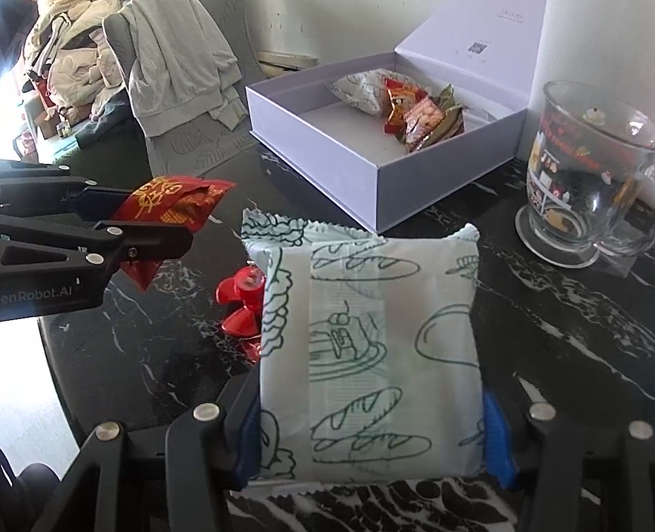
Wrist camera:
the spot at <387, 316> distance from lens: 0.094 m
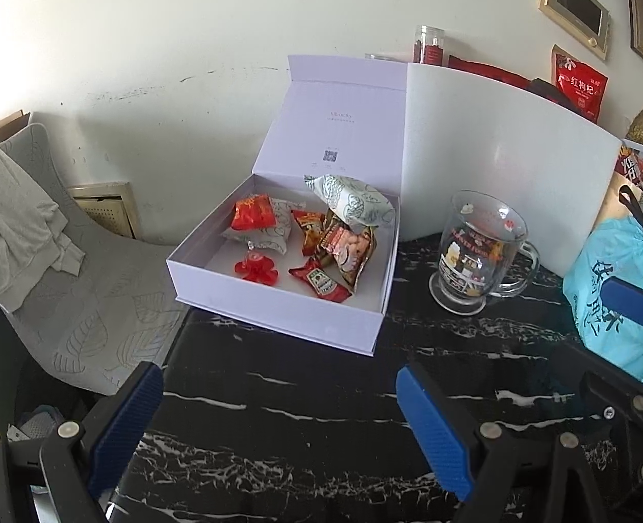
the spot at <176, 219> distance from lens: 0.852 m
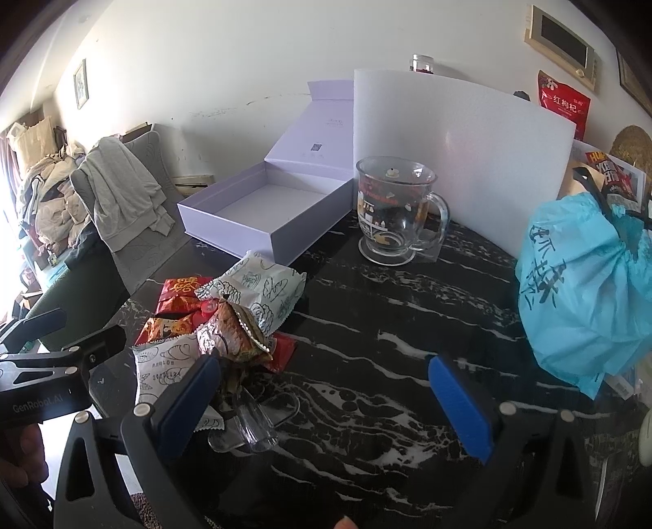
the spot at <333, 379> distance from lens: 0.207 m
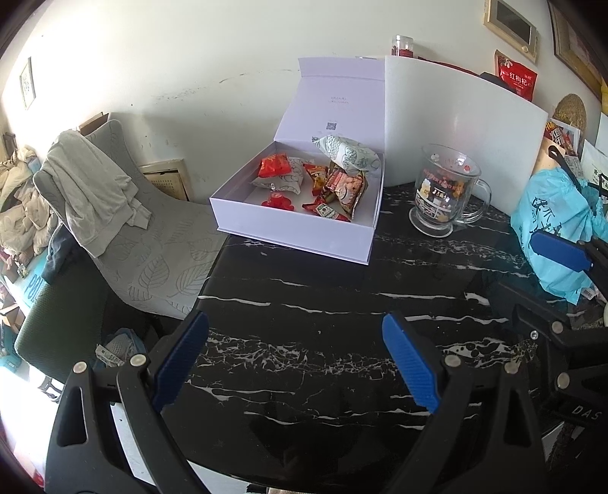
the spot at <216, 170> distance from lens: 0.832 m
